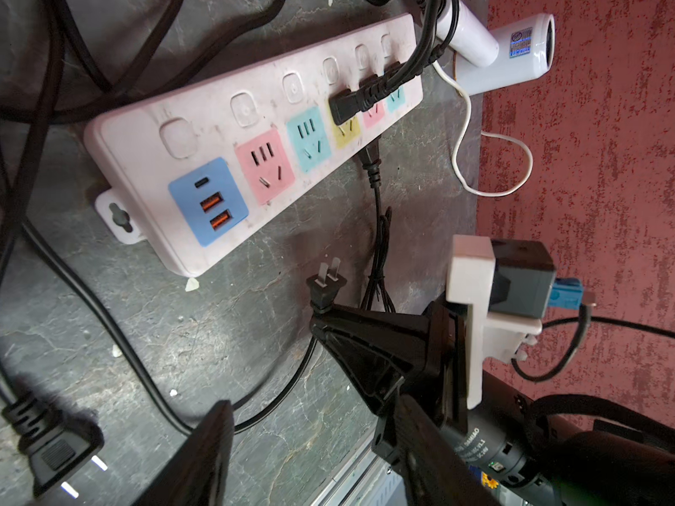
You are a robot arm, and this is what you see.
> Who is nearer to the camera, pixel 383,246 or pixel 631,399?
pixel 383,246
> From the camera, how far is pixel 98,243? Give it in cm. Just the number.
13.1
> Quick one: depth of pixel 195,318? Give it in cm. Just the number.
17.4
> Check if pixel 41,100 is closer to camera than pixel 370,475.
yes
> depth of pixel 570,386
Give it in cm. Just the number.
64.5
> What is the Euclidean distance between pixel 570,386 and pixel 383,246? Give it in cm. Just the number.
61.4
